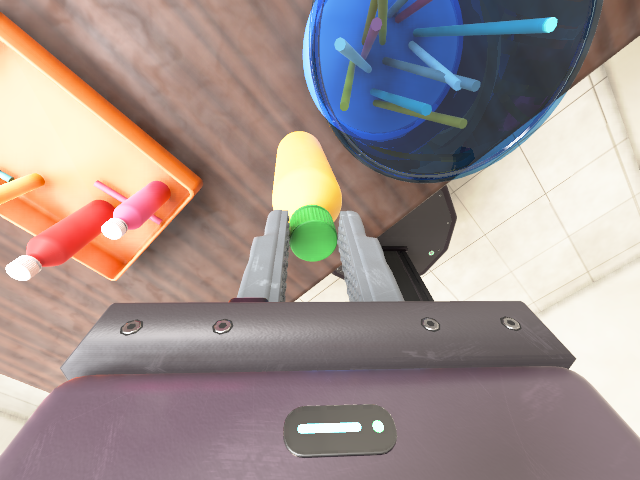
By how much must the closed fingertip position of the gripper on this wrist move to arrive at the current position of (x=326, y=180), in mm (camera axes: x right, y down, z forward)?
(8, -33, 37)

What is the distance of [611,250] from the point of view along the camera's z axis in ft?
4.862

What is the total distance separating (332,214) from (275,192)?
43 mm

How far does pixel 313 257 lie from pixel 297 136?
0.562 ft

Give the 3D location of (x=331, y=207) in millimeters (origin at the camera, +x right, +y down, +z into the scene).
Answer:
(8, -22, 197)

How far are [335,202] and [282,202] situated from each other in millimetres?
36

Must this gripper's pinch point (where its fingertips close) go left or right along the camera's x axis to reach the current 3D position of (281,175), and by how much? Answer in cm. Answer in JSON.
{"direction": "left", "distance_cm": 2.4}

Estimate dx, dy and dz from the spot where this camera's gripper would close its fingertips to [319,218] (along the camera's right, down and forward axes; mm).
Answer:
(3, -4, -1)

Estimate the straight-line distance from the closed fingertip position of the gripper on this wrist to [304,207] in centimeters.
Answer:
1.9

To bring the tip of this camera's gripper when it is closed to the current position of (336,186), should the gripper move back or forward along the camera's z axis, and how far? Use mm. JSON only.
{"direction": "forward", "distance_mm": 44}

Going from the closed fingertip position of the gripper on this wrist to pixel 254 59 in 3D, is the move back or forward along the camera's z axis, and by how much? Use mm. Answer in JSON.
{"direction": "forward", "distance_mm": 207}

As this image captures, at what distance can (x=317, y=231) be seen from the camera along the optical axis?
0.163 m

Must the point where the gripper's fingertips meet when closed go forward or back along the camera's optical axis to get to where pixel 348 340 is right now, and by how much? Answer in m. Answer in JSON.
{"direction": "back", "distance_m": 0.097}

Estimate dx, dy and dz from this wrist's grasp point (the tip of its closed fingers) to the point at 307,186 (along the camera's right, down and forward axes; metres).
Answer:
(-0.005, -0.028, 0.029)

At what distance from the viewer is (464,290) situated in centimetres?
156.5

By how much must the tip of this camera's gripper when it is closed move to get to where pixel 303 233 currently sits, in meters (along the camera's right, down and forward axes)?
(-0.006, 0.004, -0.001)

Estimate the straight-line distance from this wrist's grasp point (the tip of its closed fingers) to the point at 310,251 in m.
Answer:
0.016

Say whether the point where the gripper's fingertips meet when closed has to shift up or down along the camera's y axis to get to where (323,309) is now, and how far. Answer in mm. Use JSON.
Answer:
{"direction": "down", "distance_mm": 26}

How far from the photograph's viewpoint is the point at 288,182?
0.199 metres

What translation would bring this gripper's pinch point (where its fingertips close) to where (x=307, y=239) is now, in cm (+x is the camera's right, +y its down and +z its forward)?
(-0.4, 0.7, 0.1)
